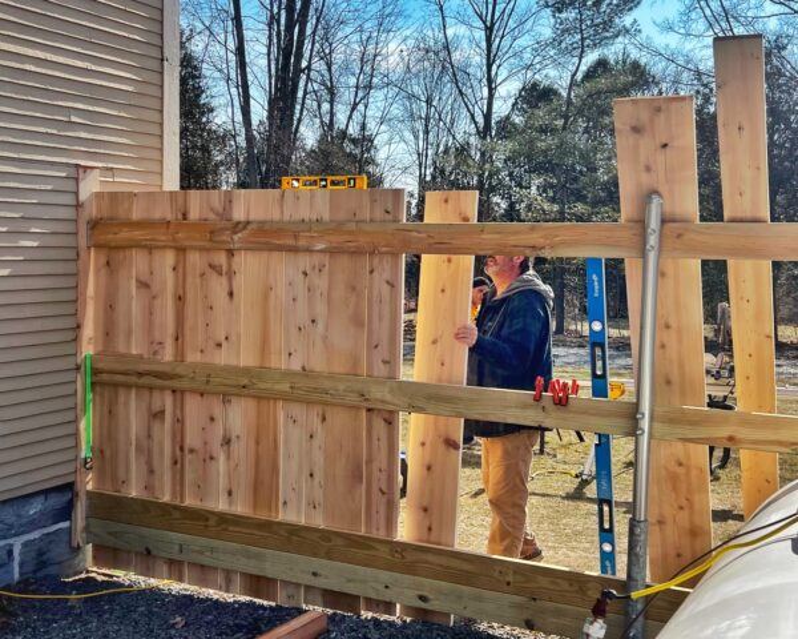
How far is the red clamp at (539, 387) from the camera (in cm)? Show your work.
Endpoints: (540, 376), (537, 401)
Physical size ≈ 11.2 cm
Apparent size = √((540 − 537)² + (401 − 376)²) = 25 px
Focal length ≈ 810 px
Distance from the camera = focal length × physical size / apparent size = 810 × 11.2 / 25 = 362.9 cm
